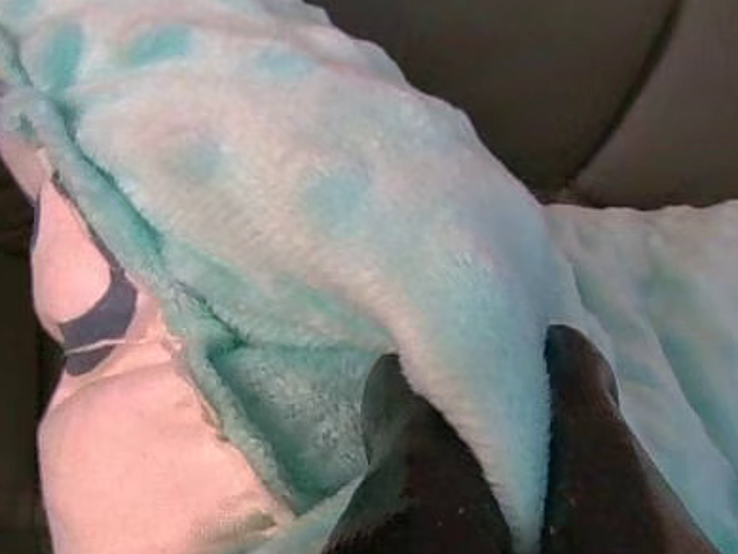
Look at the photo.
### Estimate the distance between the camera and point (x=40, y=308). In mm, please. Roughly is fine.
142 mm

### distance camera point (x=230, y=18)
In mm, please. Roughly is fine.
135 mm

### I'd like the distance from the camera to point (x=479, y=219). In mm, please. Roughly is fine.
91 mm

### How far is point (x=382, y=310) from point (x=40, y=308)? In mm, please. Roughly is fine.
83 mm

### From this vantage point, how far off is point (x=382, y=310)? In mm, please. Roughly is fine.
85 mm

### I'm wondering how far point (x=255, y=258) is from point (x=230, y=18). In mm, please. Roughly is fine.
50 mm

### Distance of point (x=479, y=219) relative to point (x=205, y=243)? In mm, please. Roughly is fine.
42 mm

